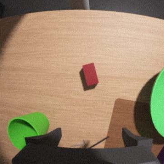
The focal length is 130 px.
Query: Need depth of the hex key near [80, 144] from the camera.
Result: The camera is 297mm from the hex key near [80, 144].
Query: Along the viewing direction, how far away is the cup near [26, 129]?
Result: Around 288mm.
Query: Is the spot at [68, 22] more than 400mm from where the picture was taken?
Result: No
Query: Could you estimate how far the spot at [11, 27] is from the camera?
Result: Around 305mm.
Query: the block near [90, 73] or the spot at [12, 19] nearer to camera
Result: That would be the block near [90, 73].
